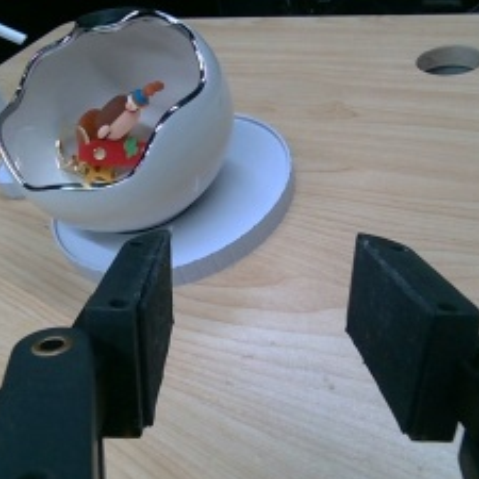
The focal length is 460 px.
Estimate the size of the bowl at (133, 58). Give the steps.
True size ≈ 12.6 cm
Edges: (28, 199), (210, 49)
Size in pixels = √((210 − 28)² + (199 − 49)²) = 236 px
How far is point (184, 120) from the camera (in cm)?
22.7
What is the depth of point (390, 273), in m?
0.086
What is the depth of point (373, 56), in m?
0.399
